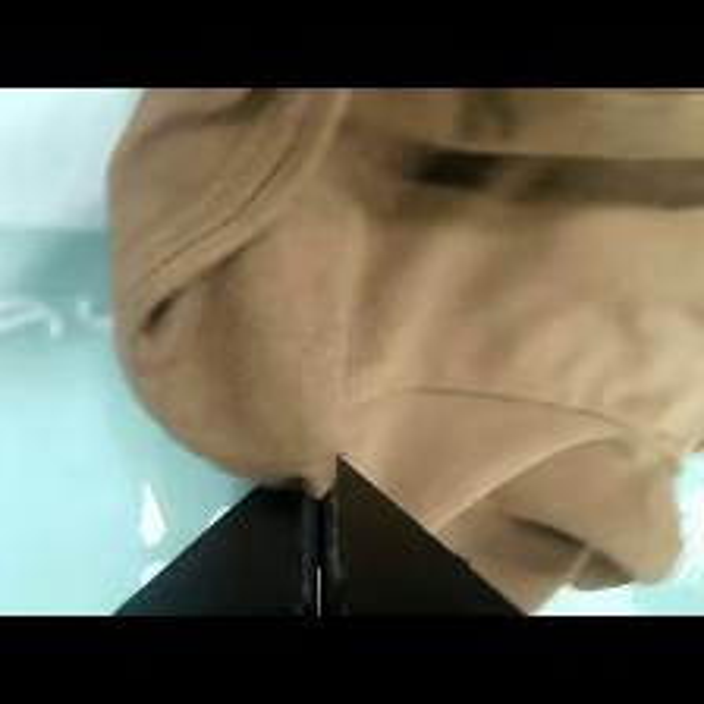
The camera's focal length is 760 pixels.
the spot at pixel (29, 391) depth (from camera) (cm) = 17.0
proximity winner the spot at pixel (111, 350) vs the spot at pixel (149, 539) = spot at pixel (111, 350)
depth of the spot at pixel (64, 451) (cm) = 18.1
nearer to lens (the spot at pixel (102, 237) / the spot at pixel (158, 454)) = spot at pixel (102, 237)
the spot at pixel (136, 501) depth (from camera) (cm) = 19.8
distance between the spot at pixel (29, 391) and the spot at pixel (158, 454) (cm) = 3.9
